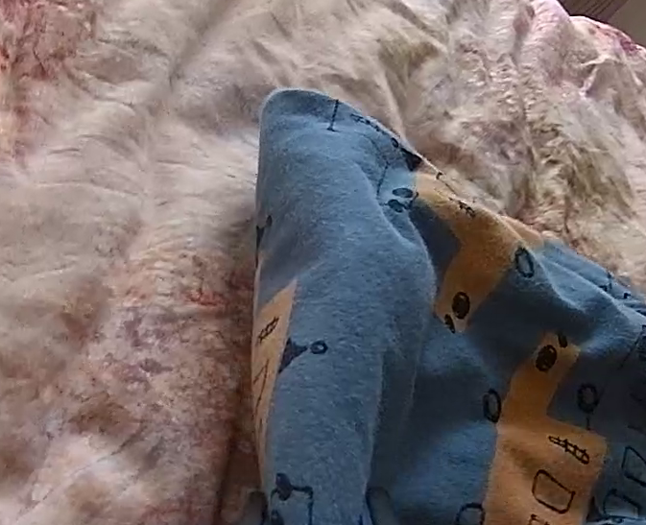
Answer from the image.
Which would the camera see as farther away: the spot at x=234, y=5 or the spot at x=480, y=212?
[1] the spot at x=480, y=212
[2] the spot at x=234, y=5
2

In terms of distance to the camera, which is greater: the spot at x=302, y=18 or the spot at x=404, y=8?
[1] the spot at x=302, y=18
[2] the spot at x=404, y=8
2

Which is closer to the camera if you compare the spot at x=549, y=202 and the spot at x=10, y=275?
[1] the spot at x=10, y=275
[2] the spot at x=549, y=202
1

What is the depth value of the spot at x=288, y=423?
[1] 9.4 cm
[2] 22.1 cm
[3] 6.1 cm
[4] 14.4 cm
4

Based on this photo, what's the distance between the spot at x=234, y=5 and the spot at x=404, y=8?
[1] 28.4 cm
[2] 13.5 cm
2

